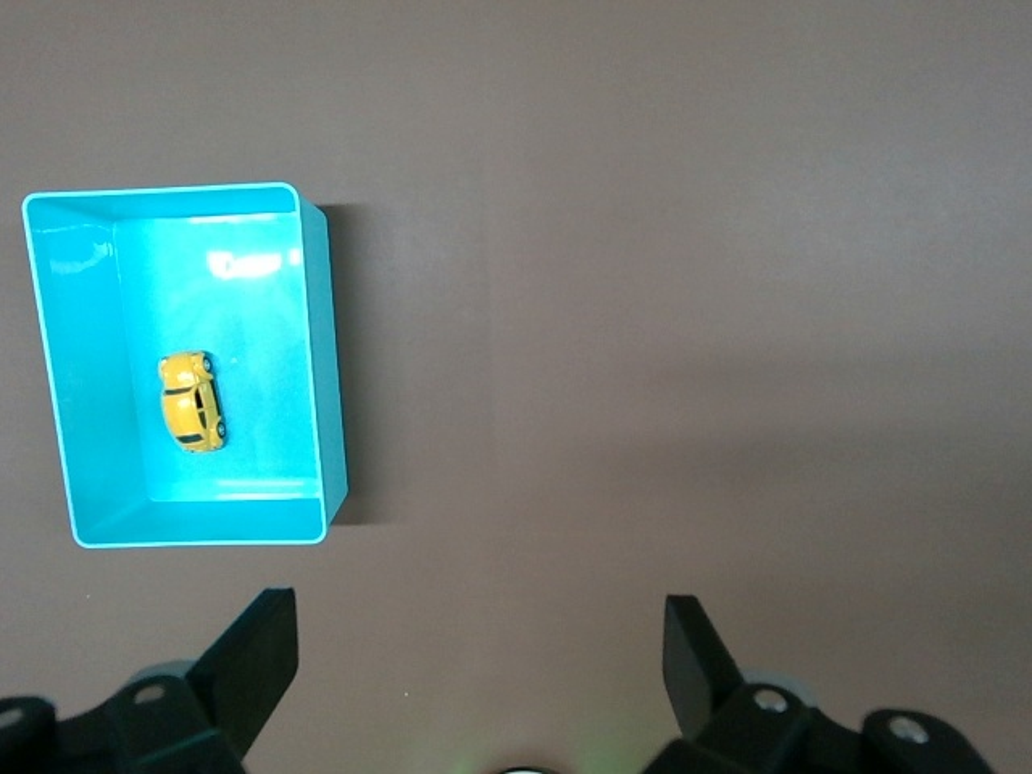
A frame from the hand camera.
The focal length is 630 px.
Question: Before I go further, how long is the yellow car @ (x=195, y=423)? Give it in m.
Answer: It measures roughly 0.100 metres.

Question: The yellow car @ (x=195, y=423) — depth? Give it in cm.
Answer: 63.0 centimetres.

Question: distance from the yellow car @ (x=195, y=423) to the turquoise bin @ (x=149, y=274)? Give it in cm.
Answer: It comes to 16.1 centimetres.

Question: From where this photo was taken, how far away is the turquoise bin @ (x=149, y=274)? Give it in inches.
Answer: That's 25.1 inches.

